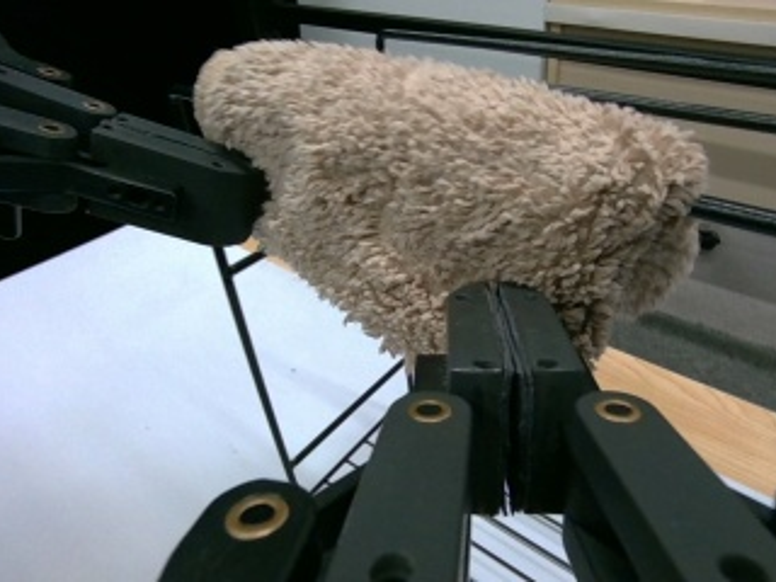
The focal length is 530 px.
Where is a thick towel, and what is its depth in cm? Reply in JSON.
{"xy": [457, 175], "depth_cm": 12.4}
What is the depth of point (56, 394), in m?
0.417
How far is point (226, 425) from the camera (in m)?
0.390
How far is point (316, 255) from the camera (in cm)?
14.6
